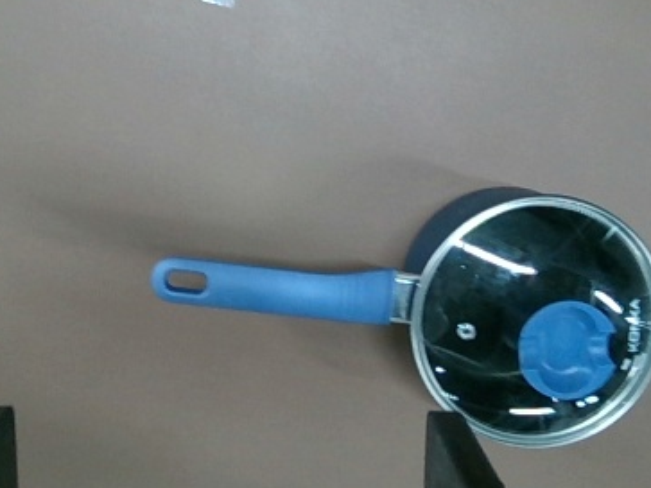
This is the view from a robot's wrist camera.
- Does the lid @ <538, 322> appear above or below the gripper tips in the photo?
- The lid @ <538, 322> appears above the gripper tips in the photo.
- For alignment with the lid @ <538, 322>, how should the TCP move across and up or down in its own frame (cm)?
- Move 17.3 cm to the right and 5.6 cm down.
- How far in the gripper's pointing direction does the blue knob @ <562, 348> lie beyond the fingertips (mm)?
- Approximately 250 mm.
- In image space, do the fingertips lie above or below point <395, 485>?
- The fingertips appear above point <395, 485> in the picture.
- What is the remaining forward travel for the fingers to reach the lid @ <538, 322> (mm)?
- Approximately 247 mm.
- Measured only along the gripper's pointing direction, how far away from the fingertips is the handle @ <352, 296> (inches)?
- Roughly 11.2 in.
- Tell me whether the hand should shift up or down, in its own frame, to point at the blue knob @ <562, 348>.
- It's down.
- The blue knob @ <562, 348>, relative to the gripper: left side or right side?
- I'm going with right.
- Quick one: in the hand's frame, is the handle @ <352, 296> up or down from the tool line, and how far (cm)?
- Go 5.2 cm down.
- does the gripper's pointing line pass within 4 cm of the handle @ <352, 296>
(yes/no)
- no
